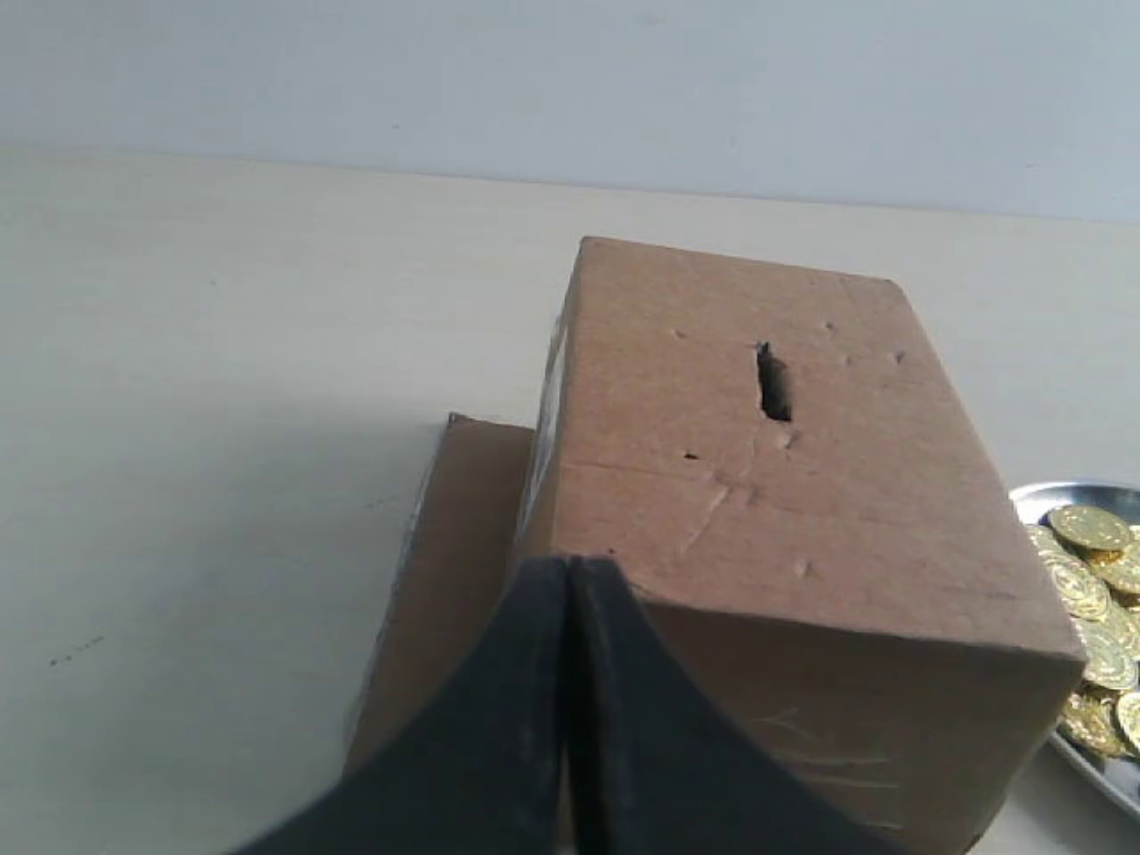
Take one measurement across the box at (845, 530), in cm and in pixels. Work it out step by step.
True span ≈ 19.3 cm
Edges: (564, 308), (1063, 702)
Span in the image = sqrt((1063 - 564)^2 + (702 - 308)^2) = 636 px
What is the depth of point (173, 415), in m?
0.411
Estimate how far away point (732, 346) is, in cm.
30.7
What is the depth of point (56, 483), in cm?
36.8
